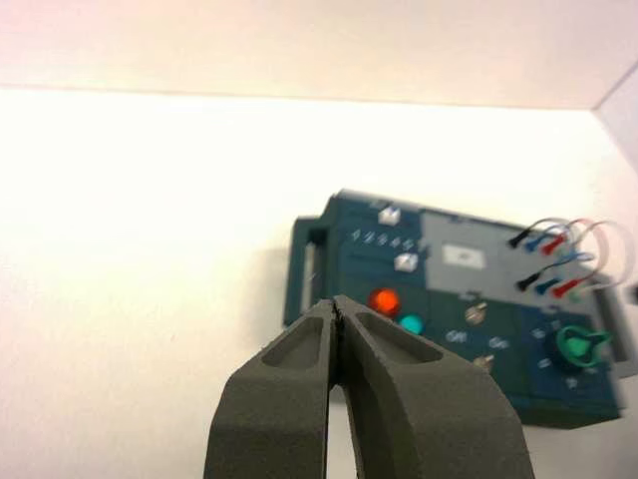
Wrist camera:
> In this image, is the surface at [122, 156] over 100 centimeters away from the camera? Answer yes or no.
no
